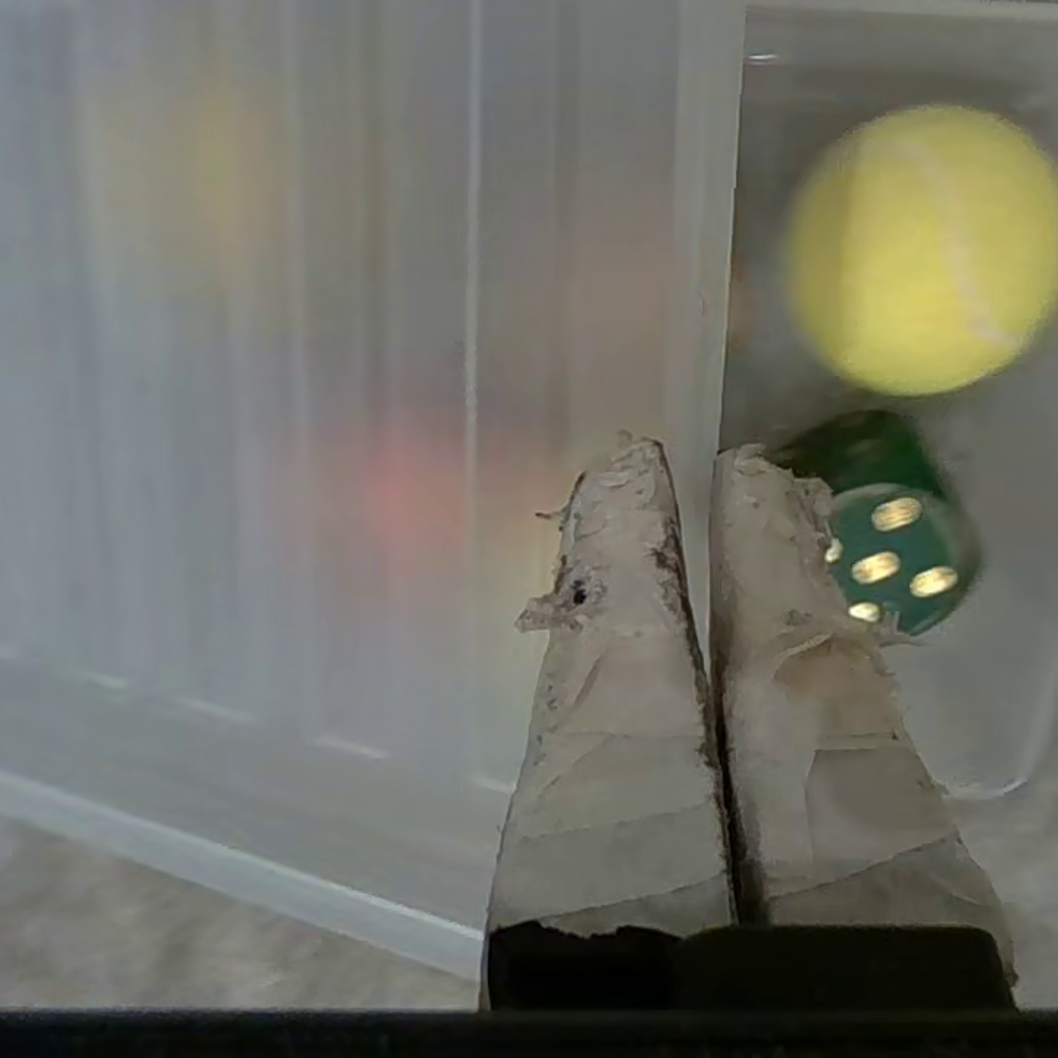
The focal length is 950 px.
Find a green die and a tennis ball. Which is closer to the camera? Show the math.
Green die: pixel (891, 542), depth ≈ 24.7 cm
Tennis ball: pixel (927, 247), depth ≈ 21.6 cm
Compare the depths: 21.6 < 24.7
Answer: tennis ball
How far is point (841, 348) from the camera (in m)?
0.232
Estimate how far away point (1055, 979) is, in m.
0.368
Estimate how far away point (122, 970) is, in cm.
40.6
